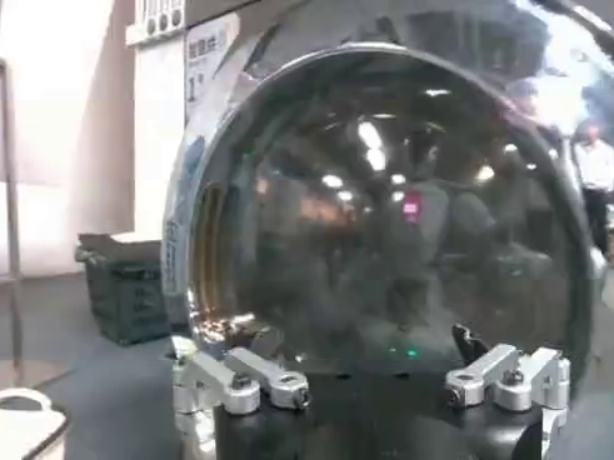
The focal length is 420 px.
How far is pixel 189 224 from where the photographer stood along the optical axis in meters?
0.492

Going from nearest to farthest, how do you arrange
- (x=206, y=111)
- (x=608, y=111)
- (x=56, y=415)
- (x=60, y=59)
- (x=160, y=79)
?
(x=608, y=111) → (x=206, y=111) → (x=56, y=415) → (x=60, y=59) → (x=160, y=79)

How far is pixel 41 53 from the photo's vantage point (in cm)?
147.4

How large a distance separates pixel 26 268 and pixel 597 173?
349.2cm

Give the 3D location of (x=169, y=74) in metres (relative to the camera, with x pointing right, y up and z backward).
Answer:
(-0.625, 0.712, -1.972)

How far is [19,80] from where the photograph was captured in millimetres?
1446

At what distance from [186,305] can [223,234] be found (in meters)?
0.094

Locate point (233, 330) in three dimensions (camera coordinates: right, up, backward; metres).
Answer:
(-0.091, -0.126, -0.525)

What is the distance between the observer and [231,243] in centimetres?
52.9

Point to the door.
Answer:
(392, 213)

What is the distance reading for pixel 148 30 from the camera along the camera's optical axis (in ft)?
6.168

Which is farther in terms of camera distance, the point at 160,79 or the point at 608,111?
the point at 160,79

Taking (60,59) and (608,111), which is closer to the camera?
(608,111)

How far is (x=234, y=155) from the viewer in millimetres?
488

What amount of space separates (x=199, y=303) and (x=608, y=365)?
0.416 meters

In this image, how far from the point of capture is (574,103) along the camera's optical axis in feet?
0.940

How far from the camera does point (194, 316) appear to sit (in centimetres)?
50.3

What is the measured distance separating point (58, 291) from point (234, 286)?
99.89 inches
